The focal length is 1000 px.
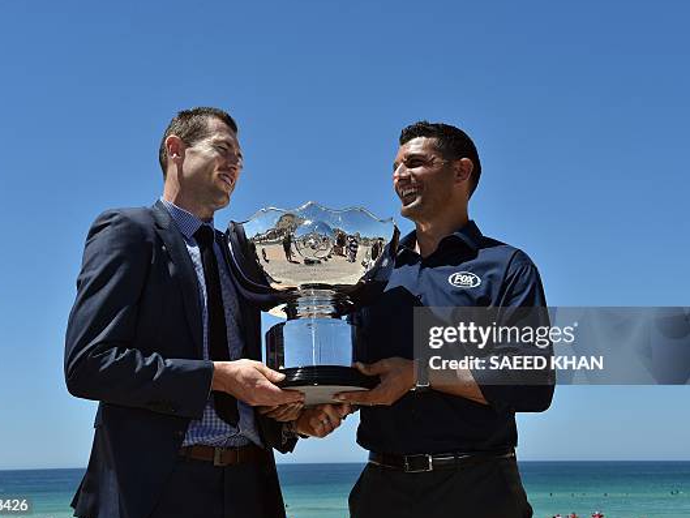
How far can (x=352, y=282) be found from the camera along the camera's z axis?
3653mm

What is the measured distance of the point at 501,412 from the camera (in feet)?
12.7

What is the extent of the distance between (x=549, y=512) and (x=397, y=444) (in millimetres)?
47097

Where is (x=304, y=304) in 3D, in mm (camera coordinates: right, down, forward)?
(-144, 162, 3552)

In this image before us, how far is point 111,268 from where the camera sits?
315cm

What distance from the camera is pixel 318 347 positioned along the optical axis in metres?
3.34

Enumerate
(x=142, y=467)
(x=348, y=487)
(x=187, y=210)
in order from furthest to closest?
(x=348, y=487), (x=187, y=210), (x=142, y=467)

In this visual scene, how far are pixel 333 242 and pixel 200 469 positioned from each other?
931 mm

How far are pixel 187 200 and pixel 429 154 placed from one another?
1203 mm

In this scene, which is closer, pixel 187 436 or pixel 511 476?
pixel 187 436

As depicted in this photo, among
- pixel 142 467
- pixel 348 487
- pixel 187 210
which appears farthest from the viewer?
pixel 348 487

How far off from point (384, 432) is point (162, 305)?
1.15 meters

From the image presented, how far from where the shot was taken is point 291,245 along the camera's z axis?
11.6 feet

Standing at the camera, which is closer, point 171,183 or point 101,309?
point 101,309

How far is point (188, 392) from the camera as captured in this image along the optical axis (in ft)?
10.0

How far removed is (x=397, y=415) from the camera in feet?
12.8

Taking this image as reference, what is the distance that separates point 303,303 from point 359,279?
0.79 ft

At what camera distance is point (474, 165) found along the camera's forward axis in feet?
14.6

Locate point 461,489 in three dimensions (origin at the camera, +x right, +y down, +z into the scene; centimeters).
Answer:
(44, 87, 376)

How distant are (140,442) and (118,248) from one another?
24.3 inches

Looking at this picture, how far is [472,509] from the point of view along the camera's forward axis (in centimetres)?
375

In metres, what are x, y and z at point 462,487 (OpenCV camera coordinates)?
(0.44, 0.86, 3.77)

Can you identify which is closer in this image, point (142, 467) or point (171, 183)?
point (142, 467)
